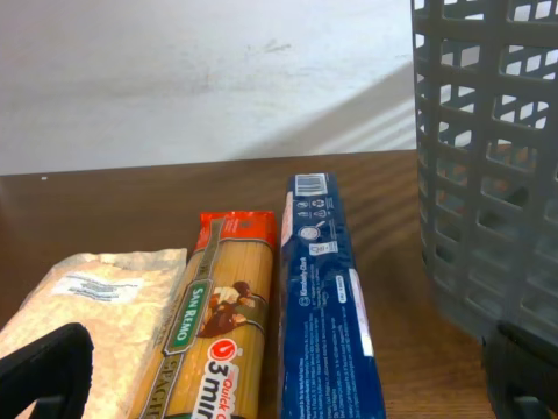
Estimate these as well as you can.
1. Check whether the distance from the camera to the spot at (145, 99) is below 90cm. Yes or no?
yes
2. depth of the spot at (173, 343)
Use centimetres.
28.4
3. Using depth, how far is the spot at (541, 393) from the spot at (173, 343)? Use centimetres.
25.7
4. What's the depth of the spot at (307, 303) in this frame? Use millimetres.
241
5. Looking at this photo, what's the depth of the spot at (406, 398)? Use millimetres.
252
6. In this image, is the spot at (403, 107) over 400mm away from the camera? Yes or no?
yes
